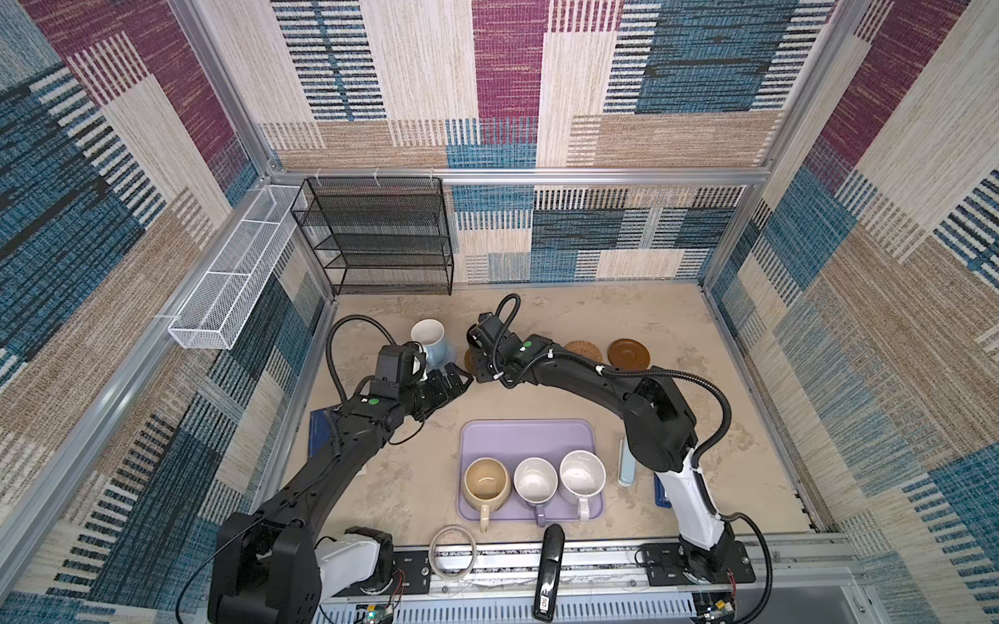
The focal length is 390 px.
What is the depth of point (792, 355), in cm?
91.5
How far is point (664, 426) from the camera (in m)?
0.546
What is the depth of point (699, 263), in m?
1.218
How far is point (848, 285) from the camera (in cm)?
75.4
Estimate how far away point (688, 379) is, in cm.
49.6
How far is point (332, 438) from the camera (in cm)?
53.6
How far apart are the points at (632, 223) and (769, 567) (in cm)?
83.4
